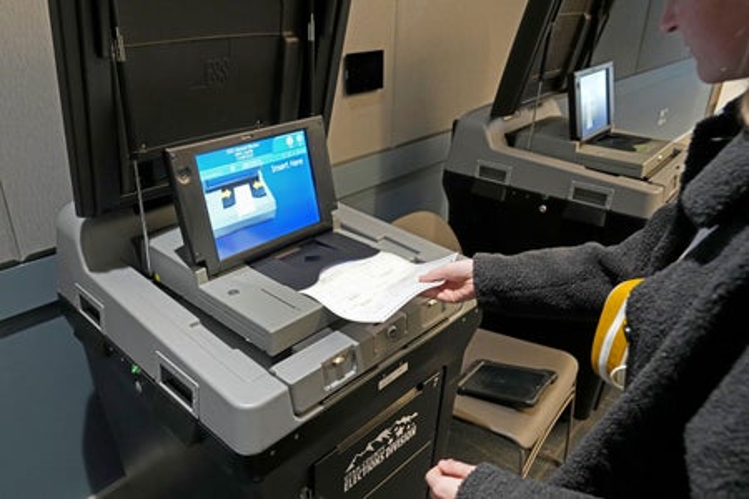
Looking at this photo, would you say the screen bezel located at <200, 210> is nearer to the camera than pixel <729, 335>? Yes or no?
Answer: No
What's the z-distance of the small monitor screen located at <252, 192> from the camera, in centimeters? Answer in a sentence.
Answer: In this image, the depth of the small monitor screen located at <252, 192> is roughly 163.2 cm.
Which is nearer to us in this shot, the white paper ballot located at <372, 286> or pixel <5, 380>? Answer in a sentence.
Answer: Checking the white paper ballot located at <372, 286> against pixel <5, 380>, the one with less depth is the white paper ballot located at <372, 286>.
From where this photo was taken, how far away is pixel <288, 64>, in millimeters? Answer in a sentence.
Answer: Pixel <288, 64> is at a depth of 1724 mm.
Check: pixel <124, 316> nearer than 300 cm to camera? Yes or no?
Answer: Yes
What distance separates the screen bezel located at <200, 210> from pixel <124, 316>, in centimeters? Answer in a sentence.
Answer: From the screen bezel located at <200, 210> to pixel <124, 316> it is 22.8 cm.
